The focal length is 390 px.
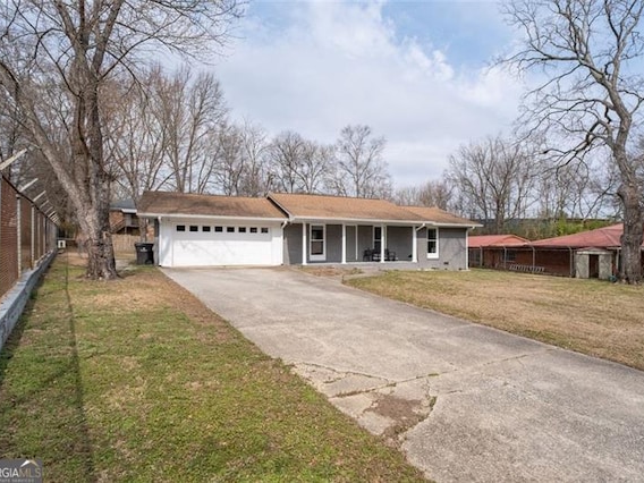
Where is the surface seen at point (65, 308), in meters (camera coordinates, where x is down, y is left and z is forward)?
(1.17, 4.44, 6.90)

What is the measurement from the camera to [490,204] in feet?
132

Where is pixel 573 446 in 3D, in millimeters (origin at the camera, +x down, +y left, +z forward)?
(1526, -1874, 2850)

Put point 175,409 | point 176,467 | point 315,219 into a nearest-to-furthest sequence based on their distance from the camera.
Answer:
point 176,467 → point 175,409 → point 315,219

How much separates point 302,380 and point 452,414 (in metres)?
1.49

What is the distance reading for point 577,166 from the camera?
17929 mm

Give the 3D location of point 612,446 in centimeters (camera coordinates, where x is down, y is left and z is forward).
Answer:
(154, -218, 286)

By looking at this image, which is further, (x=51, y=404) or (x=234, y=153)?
(x=234, y=153)

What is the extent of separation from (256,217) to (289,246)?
2.05 meters

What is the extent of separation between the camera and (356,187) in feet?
128

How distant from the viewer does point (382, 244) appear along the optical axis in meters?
18.6

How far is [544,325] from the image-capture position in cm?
683

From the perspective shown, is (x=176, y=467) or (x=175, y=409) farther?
(x=175, y=409)

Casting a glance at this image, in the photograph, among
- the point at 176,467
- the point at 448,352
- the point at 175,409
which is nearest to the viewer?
the point at 176,467

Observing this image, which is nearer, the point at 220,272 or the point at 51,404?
the point at 51,404

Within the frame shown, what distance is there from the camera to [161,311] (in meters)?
7.00

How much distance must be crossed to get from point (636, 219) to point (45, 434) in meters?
19.6

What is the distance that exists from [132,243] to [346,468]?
31059 millimetres

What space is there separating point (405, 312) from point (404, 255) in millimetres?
12087

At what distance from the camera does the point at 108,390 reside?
352cm

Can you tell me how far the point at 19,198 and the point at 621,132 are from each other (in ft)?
67.1

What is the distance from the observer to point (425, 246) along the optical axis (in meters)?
19.9

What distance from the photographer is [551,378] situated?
426 centimetres
